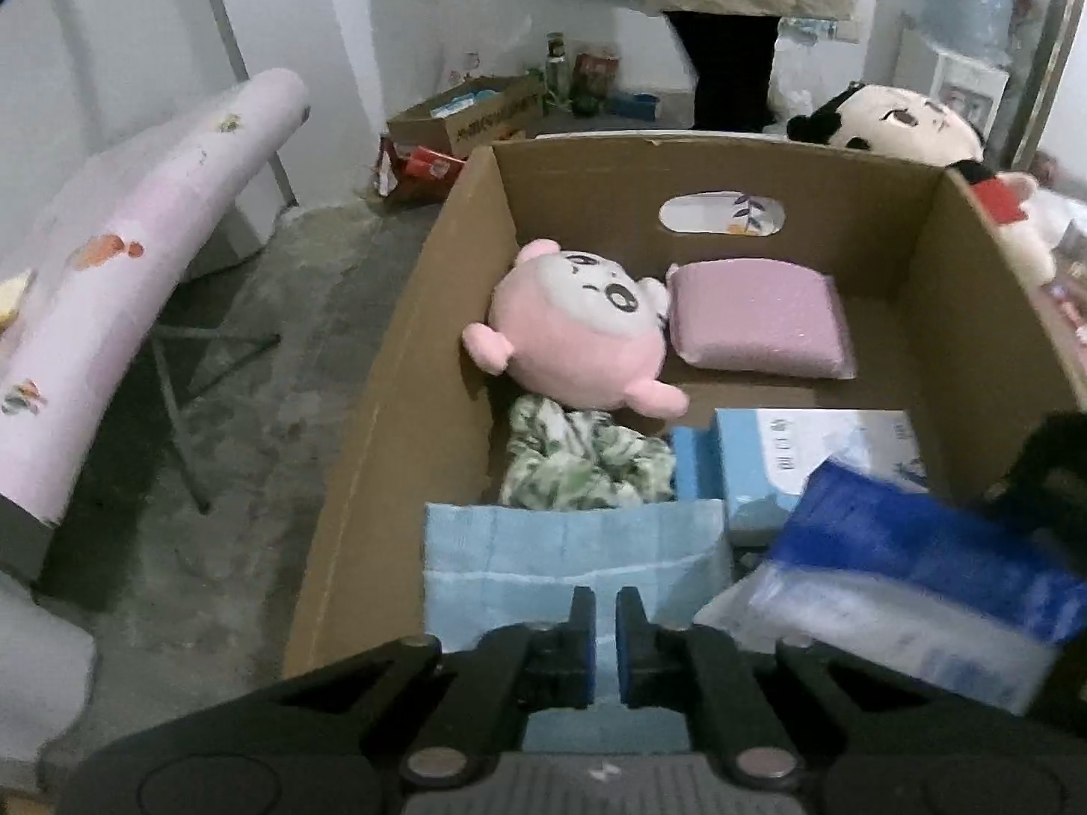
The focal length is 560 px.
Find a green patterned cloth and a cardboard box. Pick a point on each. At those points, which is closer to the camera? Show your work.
Green patterned cloth: pixel (570, 460), depth ≈ 25.6 cm
Cardboard box: pixel (516, 106), depth ≈ 109.7 cm
Depths: 25.6 < 109.7
Answer: green patterned cloth
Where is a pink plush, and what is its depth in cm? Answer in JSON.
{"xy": [575, 329], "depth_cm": 25.4}
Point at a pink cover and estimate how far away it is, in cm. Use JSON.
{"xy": [741, 315], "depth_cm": 30.2}
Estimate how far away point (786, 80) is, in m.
1.30
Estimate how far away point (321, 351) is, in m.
0.89
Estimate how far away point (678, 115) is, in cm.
130.8
